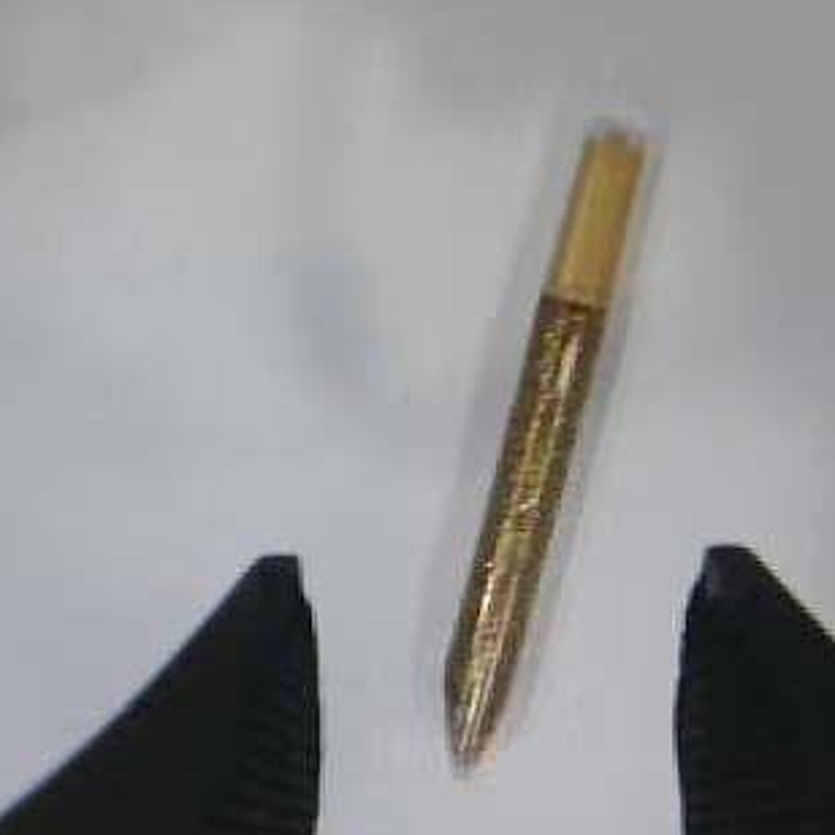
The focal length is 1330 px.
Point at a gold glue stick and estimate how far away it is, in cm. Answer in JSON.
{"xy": [543, 445], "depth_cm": 26.2}
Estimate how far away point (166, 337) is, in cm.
27.8
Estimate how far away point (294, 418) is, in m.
0.28
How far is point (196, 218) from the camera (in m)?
0.28
